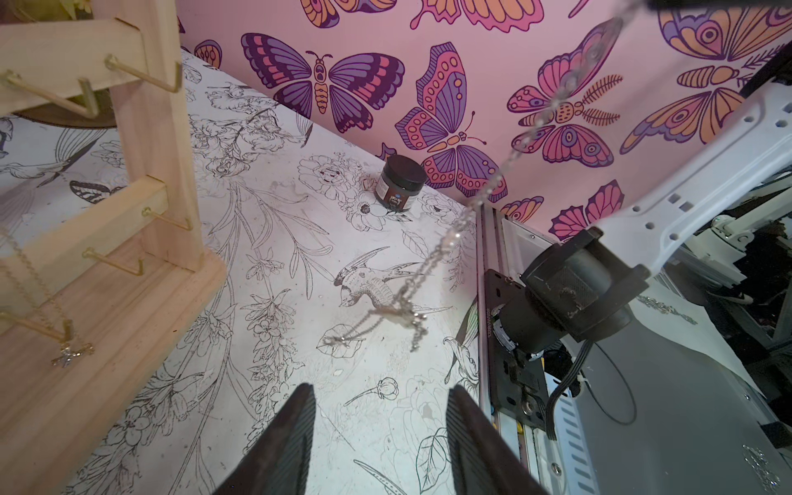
### Please say if the hook located at (62, 102) is on the left or right of the tool.
Left!

### Is the hook located at (62, 102) higher or lower than the gripper's aim point in the wrist camera, and by what distance?
Nudge it 3.4 inches up.

### In which direction and by how much should the end effector translate sideways to align with the small dark jar located at (402, 177)?
Approximately 1.2 inches to the right.

### Along the direction of approach, how far does the hook located at (62, 102) lie ahead of the tips?
About 2.6 inches, forward only.

